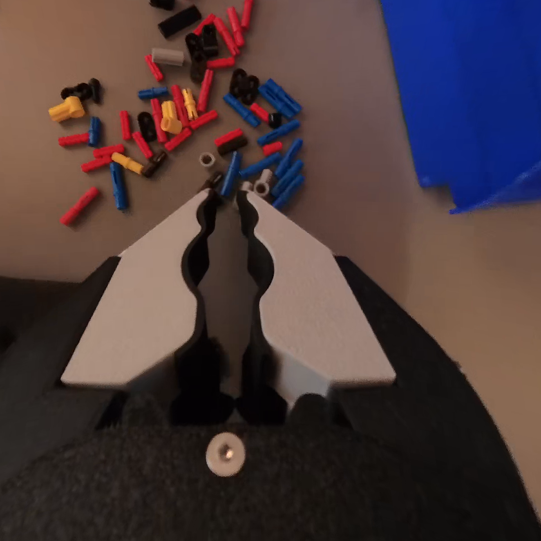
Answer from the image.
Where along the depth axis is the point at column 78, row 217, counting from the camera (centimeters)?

Approx. 15.2 cm

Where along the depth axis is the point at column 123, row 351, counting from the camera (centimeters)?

Approx. 6.9 cm

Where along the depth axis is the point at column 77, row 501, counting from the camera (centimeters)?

Approx. 4.6 cm

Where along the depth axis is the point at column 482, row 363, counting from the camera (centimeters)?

Approx. 18.5 cm

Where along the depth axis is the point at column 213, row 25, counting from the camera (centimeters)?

Approx. 16.2 cm

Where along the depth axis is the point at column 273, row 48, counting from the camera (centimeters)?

Approx. 17.0 cm

